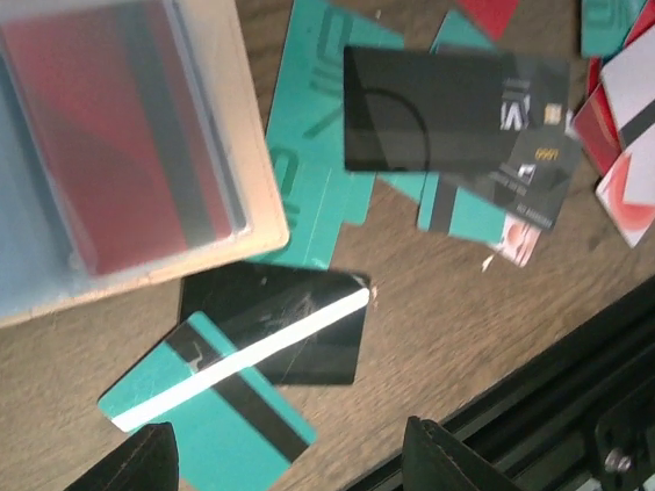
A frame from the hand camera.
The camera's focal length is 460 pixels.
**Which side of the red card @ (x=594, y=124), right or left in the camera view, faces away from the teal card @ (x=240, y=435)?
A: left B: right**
B

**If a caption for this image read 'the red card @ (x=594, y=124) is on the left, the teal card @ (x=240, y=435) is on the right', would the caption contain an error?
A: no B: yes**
B

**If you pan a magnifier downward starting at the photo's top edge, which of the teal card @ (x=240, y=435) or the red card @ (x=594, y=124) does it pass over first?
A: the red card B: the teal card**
A

